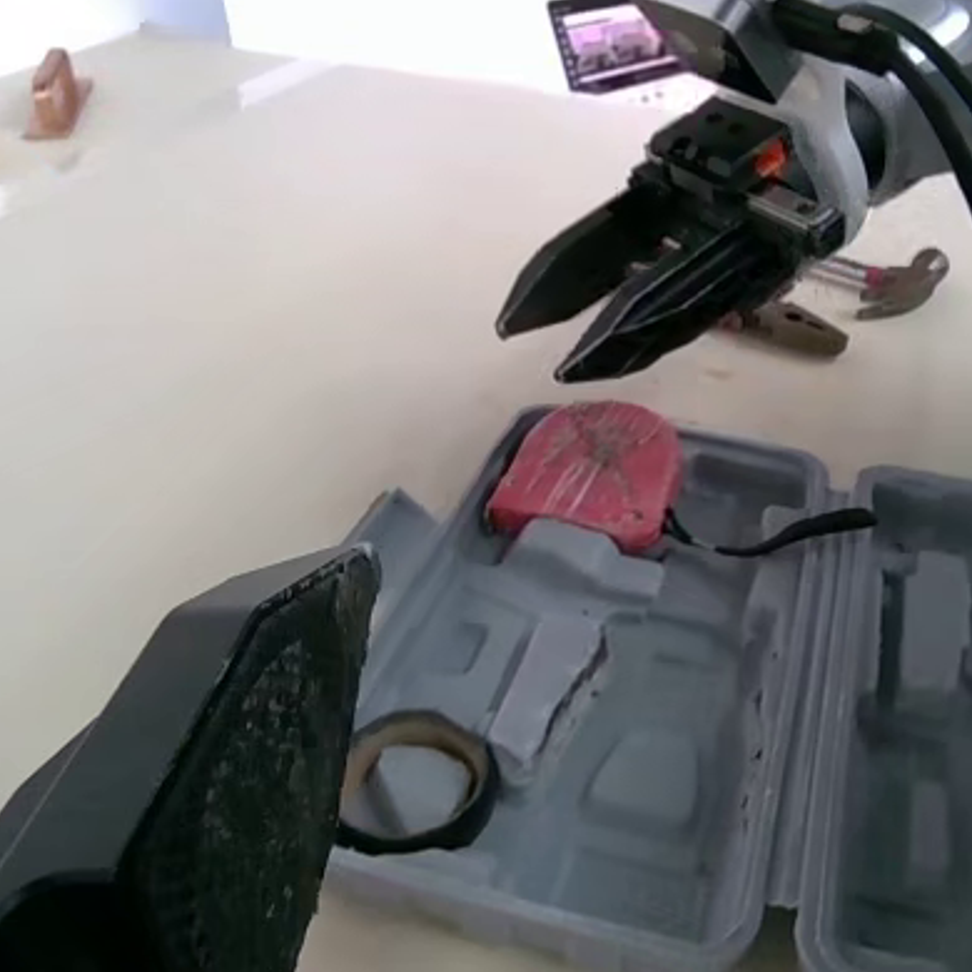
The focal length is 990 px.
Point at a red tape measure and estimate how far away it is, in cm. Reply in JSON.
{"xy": [586, 464], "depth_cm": 33.7}
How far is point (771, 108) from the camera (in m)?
0.298
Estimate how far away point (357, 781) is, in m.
0.238
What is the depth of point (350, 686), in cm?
9.3
